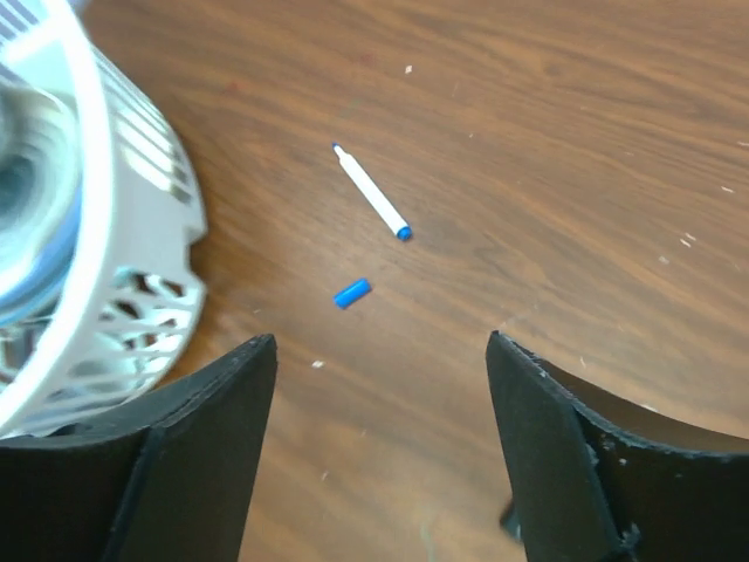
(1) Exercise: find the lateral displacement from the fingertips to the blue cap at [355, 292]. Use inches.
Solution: Left: 1 inch
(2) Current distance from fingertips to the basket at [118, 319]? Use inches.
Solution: 9 inches
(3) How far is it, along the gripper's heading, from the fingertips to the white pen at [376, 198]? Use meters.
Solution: 0.23 meters
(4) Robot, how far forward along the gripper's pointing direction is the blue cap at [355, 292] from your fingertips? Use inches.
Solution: 6 inches
